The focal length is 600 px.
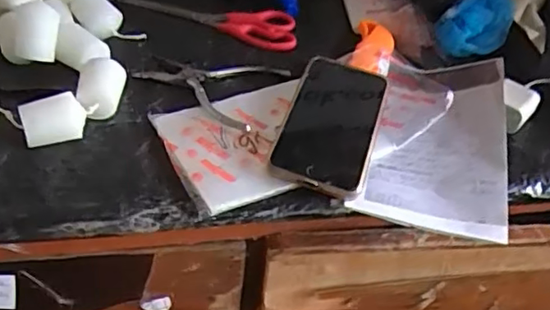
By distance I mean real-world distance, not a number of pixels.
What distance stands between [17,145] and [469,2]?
46.5 centimetres

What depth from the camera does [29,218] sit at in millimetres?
418

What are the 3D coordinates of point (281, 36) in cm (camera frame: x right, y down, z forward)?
(0.7, -12.4, 62.6)

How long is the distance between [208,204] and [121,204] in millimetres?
64

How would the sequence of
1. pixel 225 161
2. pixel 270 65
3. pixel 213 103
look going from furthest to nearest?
pixel 270 65, pixel 213 103, pixel 225 161

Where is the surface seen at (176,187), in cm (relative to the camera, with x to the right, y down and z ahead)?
(-7.6, 2.5, 45.7)

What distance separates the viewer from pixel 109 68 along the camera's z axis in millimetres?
513

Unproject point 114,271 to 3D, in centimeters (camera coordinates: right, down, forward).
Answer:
(-12.5, 9.1, 46.2)

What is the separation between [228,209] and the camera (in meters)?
0.45

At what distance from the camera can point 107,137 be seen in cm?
49.5

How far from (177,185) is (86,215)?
0.234ft

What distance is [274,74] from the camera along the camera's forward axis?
57.7 centimetres

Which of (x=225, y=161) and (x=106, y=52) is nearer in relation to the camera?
(x=225, y=161)

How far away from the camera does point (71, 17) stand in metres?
0.56

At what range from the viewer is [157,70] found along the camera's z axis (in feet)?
1.85

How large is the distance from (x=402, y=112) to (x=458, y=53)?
114 millimetres

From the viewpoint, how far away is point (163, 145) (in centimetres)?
48.9

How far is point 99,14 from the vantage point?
579 millimetres

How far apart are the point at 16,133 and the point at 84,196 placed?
8.7 centimetres

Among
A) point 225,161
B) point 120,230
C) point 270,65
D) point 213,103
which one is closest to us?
point 120,230

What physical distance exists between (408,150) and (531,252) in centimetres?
13.3

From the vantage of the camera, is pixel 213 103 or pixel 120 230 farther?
pixel 213 103

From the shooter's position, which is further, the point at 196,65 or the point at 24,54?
the point at 196,65
